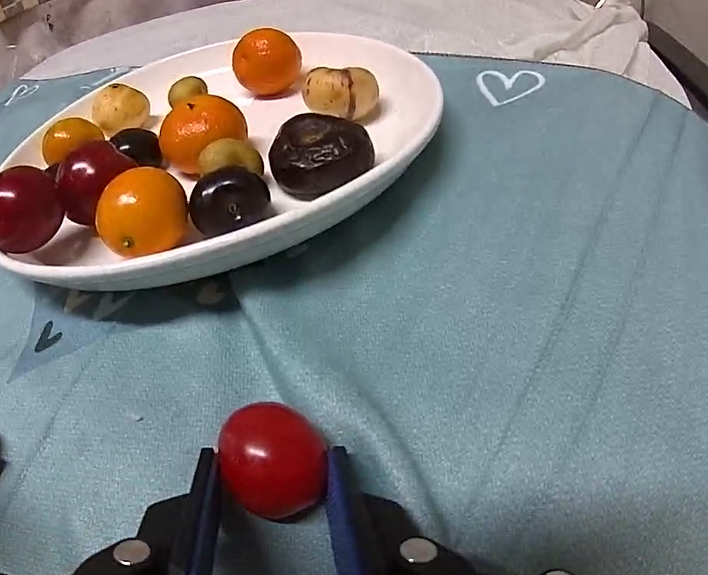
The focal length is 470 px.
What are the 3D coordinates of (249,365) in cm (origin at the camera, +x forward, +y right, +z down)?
(15.1, -3.4, 2.6)

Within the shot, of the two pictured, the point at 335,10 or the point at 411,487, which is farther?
the point at 335,10

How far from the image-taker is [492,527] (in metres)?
0.103

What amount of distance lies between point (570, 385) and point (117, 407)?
0.144 m

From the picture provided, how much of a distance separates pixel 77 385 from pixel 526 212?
0.599 ft

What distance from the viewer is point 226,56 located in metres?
0.316

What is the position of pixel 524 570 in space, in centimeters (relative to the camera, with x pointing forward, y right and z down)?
(9.3, 4.4, 6.5)

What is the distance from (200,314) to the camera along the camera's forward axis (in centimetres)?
16.9

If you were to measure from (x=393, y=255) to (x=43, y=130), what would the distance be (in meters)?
0.259

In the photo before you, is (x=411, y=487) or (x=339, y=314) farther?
(x=339, y=314)

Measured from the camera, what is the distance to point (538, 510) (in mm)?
102

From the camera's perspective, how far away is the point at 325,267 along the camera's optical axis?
0.582 feet

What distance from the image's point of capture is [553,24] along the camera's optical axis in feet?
1.209

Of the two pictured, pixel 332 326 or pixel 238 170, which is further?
pixel 238 170

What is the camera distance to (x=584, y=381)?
121 millimetres

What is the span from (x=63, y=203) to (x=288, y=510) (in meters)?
0.171

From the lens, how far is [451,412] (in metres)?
0.127
